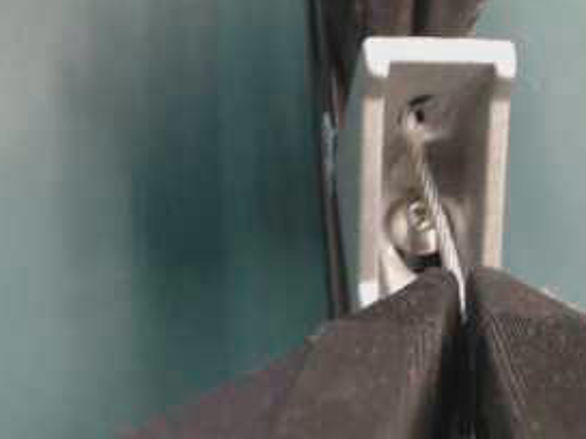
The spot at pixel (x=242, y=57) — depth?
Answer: 24.0 cm
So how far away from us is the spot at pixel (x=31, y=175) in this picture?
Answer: 22.3 cm
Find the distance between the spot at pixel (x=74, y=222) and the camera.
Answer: 21.9 cm
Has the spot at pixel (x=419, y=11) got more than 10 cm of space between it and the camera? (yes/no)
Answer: Yes
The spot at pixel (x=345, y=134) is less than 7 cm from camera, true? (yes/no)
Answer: No
